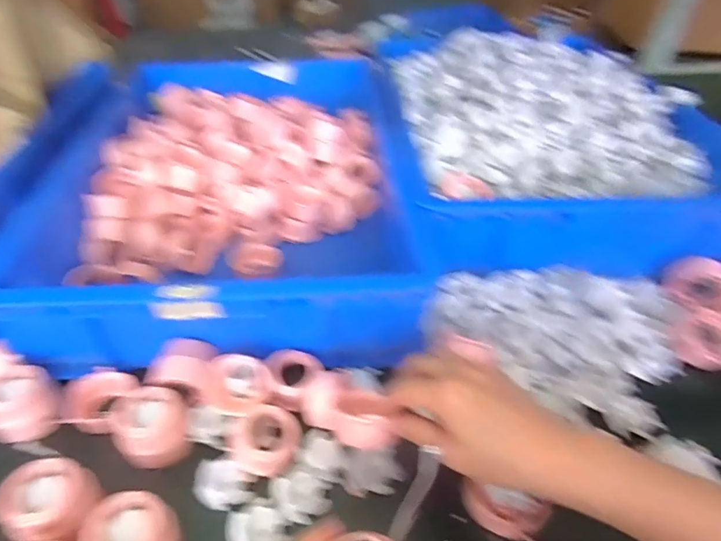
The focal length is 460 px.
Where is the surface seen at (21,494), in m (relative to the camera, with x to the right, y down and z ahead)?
(-0.249, 0.164, 0.319)

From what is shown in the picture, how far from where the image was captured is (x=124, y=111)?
672 millimetres

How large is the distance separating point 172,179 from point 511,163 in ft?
1.395

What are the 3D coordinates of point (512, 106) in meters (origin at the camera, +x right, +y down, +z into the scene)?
(0.184, -0.202, 0.580)

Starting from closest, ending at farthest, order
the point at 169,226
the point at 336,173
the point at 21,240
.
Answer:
the point at 21,240
the point at 169,226
the point at 336,173

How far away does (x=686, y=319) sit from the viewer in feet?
1.589

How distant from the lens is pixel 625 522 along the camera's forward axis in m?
0.276

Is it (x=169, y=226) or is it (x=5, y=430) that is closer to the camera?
(x=5, y=430)

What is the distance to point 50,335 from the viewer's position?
1.296ft

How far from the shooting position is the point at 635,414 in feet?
1.397

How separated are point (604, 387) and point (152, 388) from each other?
1.336 ft

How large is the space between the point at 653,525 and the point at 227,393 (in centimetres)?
32.5

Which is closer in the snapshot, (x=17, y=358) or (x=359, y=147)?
(x=17, y=358)

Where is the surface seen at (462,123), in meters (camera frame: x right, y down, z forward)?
(0.125, -0.184, 0.584)

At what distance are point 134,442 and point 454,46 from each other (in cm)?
70.2

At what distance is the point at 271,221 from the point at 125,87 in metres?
0.406

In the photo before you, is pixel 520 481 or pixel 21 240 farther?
pixel 21 240

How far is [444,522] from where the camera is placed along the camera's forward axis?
0.362 m

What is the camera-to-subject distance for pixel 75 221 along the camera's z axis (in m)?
0.528

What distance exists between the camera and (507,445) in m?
0.294

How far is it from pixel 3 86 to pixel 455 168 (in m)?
0.629

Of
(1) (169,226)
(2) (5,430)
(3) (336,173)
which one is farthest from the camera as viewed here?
(3) (336,173)

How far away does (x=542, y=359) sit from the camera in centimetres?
45.9
